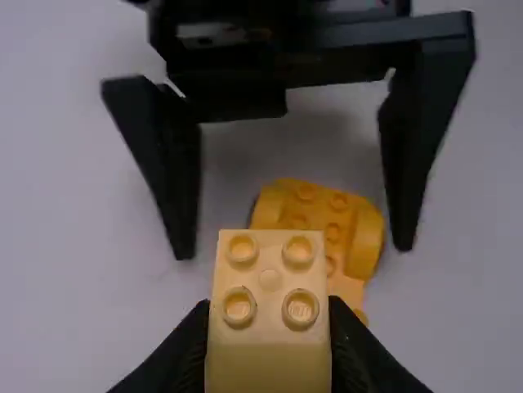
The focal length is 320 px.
The distance separating the pale yellow block at pixel 269,360 from the fingertips is 1.7 cm.
